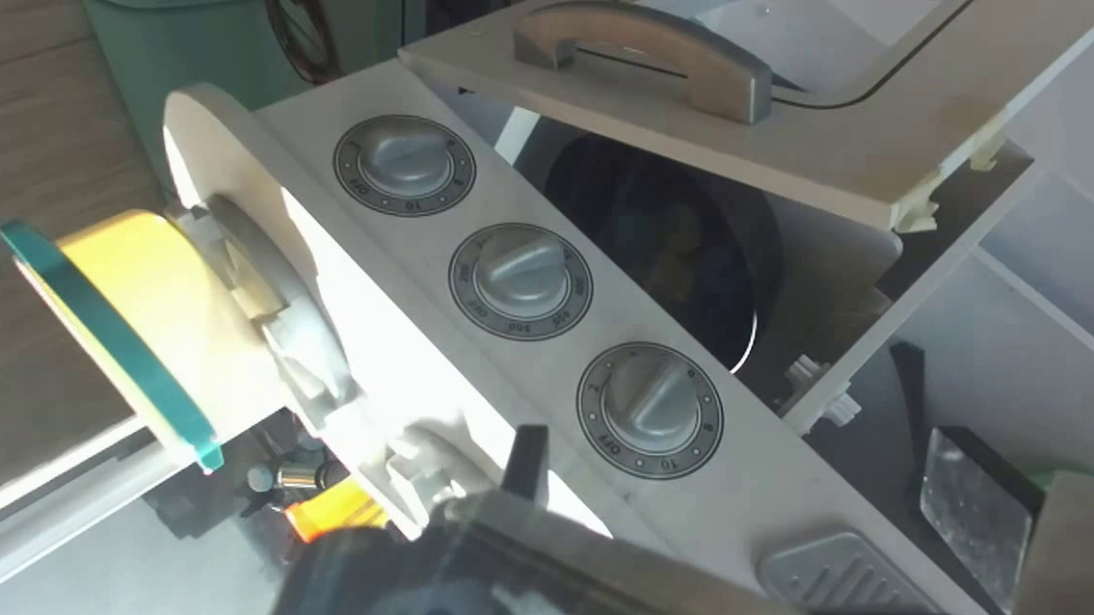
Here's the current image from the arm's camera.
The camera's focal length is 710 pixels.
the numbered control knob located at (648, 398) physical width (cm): 5.5
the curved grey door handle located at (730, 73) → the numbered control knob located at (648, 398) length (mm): 119
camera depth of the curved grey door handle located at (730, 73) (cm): 24.8
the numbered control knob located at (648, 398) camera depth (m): 0.262
